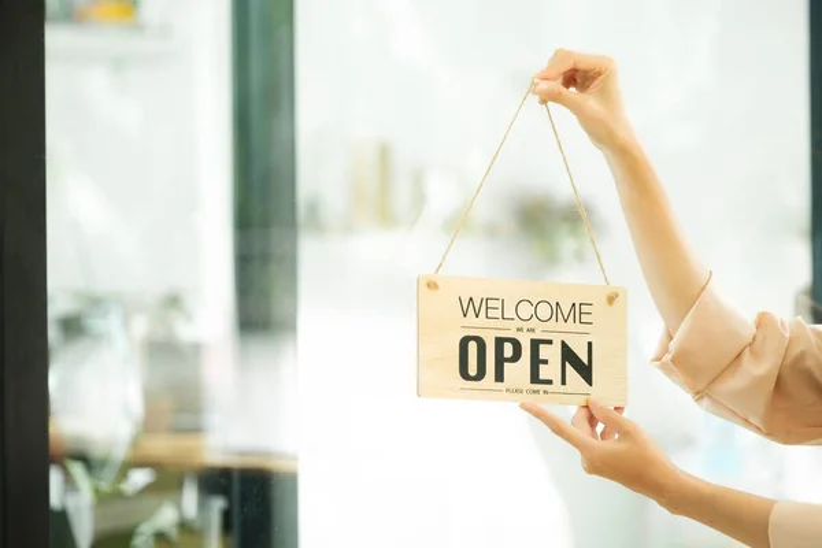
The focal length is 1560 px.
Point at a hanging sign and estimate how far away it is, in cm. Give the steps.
Pixel: (521, 332)
Edges: (419, 318), (625, 343)
Span in the image = sqrt((625 - 419)^2 + (343 - 318)^2) = 208 px
Actual span: about 21.5 cm
Depth = focal length * actual span / span in the image = 1560 * 21.5 / 208 = 161.2 cm
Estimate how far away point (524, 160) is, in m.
2.180
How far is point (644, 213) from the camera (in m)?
1.662
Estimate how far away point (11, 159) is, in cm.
206.7
